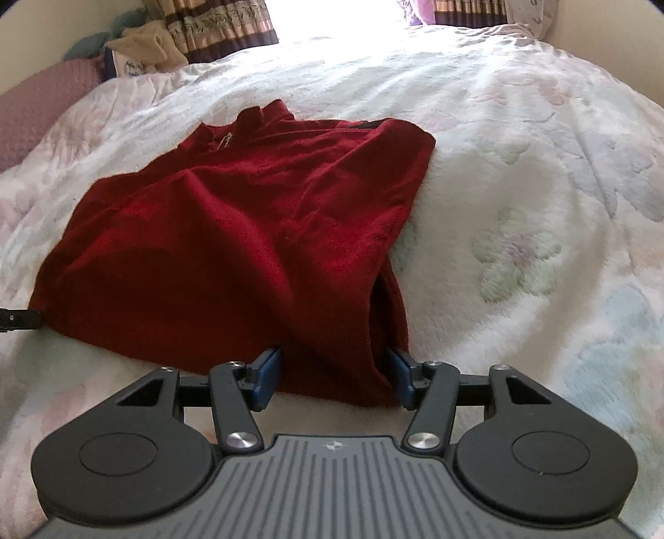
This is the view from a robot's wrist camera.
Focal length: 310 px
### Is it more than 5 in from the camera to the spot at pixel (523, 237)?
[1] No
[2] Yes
2

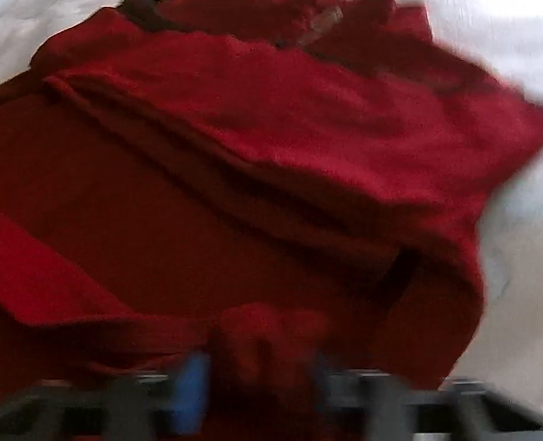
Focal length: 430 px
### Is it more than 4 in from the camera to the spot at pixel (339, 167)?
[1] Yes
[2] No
1

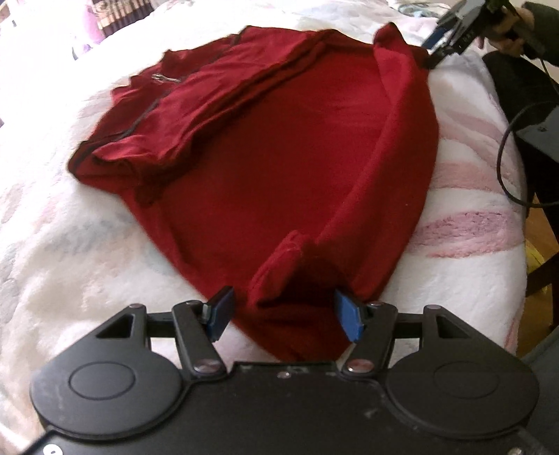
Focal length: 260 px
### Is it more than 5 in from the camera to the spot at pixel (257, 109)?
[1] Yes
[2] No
1

